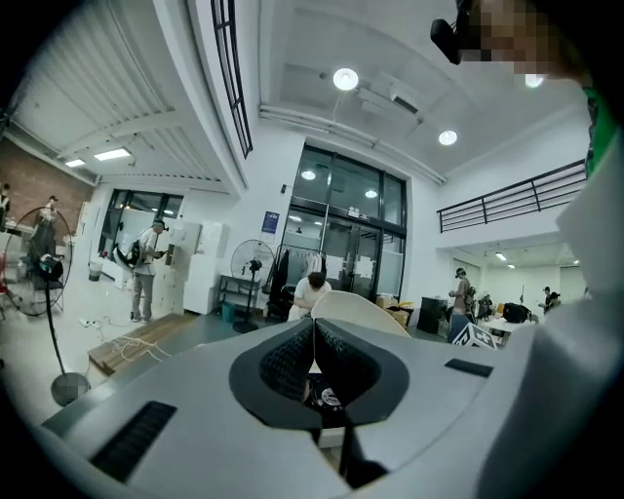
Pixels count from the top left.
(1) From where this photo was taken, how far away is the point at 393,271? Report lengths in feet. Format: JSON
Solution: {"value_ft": 14.4}
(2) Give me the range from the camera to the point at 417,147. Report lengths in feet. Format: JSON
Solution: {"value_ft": 12.9}
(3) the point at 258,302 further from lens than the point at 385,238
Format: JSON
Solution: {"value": false}
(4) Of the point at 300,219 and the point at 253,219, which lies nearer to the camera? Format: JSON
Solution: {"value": "point at 253,219"}
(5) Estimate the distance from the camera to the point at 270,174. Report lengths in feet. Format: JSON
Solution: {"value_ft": 11.1}
